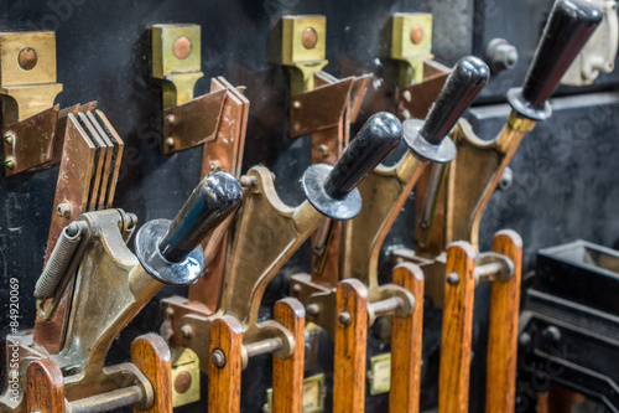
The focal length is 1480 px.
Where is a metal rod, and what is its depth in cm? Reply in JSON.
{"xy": [264, 346], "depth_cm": 186.6}
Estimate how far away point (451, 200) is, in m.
2.176
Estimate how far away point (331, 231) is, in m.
2.044
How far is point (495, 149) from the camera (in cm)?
211.6
